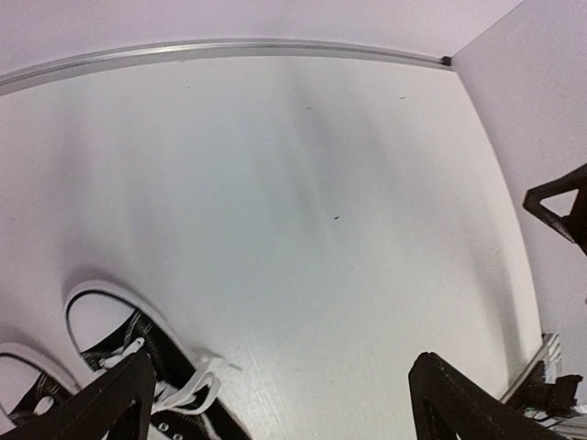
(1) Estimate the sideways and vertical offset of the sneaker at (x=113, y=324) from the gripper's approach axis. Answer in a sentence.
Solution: The in-plane displacement from the gripper axis to the sneaker at (x=113, y=324) amounts to 173 mm to the left and 127 mm down.
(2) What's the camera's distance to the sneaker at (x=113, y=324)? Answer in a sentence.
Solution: From the lens, the sneaker at (x=113, y=324) is about 266 mm away.
